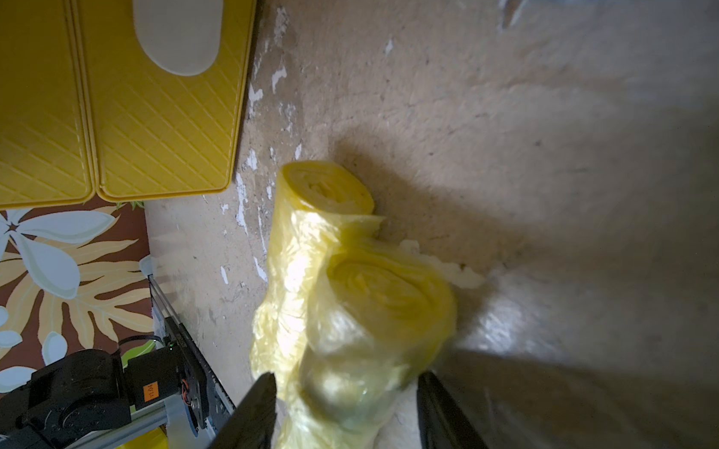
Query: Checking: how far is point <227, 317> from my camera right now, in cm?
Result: 26.0 cm.
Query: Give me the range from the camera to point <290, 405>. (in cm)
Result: 10.3 cm.
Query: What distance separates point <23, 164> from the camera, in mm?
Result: 124 mm.
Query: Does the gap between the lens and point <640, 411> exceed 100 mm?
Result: No.
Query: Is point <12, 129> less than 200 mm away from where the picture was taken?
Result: Yes.
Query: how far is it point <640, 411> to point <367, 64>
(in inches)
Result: 4.5 in.
